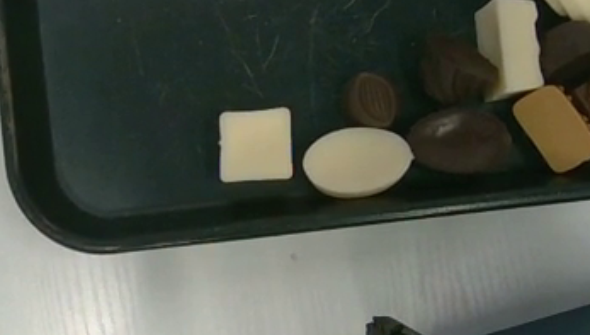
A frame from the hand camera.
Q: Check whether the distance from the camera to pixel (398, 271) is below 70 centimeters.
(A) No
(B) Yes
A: B
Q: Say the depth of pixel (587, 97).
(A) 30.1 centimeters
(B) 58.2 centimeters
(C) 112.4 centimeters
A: A
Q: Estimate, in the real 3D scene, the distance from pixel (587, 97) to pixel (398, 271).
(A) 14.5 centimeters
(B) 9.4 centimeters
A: B
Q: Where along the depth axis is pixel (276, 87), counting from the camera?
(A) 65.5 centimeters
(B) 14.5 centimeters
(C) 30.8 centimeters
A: C
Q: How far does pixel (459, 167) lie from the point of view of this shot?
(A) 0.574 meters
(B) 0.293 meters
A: B
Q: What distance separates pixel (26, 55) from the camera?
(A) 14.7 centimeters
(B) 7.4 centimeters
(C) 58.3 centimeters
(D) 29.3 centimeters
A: D
